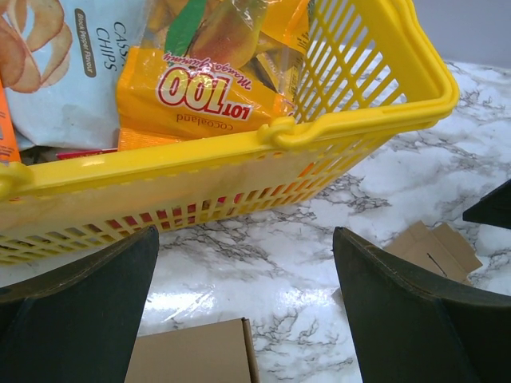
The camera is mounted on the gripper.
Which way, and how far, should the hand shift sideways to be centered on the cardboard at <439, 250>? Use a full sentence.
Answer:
To be in line with the cardboard at <439, 250>, the fingertips should slide 0.268 metres to the right.
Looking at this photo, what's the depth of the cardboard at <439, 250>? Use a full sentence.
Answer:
The z-distance from the camera to the cardboard at <439, 250> is 0.446 metres.
